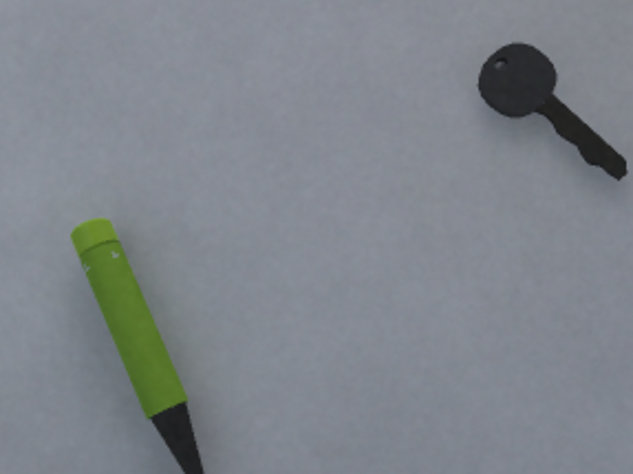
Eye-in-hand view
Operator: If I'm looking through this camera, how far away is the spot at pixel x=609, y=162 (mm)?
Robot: ~213 mm.
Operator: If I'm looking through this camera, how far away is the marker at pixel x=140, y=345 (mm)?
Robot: ~202 mm.
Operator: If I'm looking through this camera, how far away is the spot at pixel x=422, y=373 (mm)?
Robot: ~208 mm.
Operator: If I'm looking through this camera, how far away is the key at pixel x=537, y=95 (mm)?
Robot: ~218 mm.
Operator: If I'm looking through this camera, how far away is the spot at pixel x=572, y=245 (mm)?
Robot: ~212 mm.
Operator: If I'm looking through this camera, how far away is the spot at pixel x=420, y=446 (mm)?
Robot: ~205 mm.
